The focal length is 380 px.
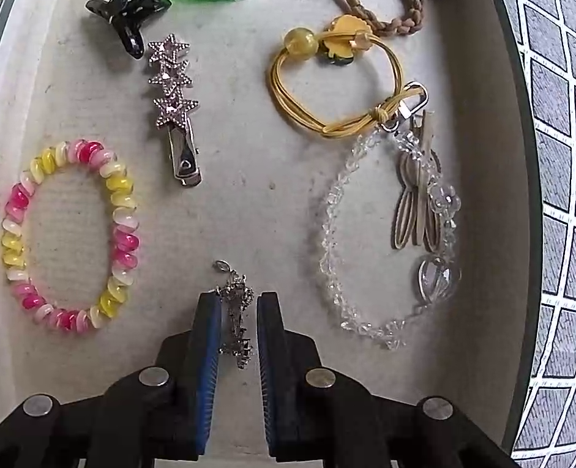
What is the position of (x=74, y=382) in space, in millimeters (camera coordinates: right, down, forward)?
(-84, 62, 128)

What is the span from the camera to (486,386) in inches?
5.41

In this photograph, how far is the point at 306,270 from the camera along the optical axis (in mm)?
140

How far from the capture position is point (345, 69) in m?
0.144

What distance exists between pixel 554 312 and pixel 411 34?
156mm

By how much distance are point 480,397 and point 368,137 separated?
12.2 centimetres

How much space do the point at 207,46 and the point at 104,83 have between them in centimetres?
4.5

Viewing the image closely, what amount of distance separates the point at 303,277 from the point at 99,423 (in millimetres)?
92

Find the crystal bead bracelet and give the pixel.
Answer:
[335,255]

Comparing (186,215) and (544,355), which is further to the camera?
(544,355)

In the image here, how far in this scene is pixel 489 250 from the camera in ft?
0.479

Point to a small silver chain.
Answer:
(235, 310)

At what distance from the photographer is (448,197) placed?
14.9cm

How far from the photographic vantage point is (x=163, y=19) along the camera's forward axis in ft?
0.445

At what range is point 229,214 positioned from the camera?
13.7 centimetres

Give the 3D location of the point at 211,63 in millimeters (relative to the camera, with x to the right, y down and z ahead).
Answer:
(-29, -68, 138)

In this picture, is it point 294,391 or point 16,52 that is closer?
point 294,391

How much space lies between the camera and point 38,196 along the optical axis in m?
0.128

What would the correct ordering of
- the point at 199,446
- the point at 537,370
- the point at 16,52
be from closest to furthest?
1. the point at 199,446
2. the point at 16,52
3. the point at 537,370
